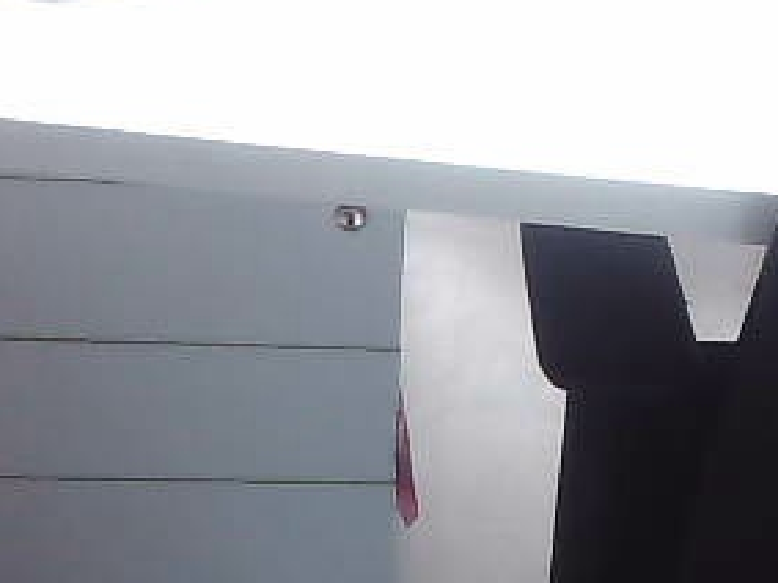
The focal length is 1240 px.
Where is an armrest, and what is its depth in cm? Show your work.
Pixel: (606, 295)
Edges: (531, 309), (685, 309)
Apparent span = 685 - 531 = 154 px
Real span ≈ 7.8 cm
Distance from the camera = focal length × real span / apparent span = 1240 × 7.8 / 154 = 62.8 cm
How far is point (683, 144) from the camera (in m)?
0.536
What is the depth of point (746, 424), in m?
0.503
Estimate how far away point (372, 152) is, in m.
0.504
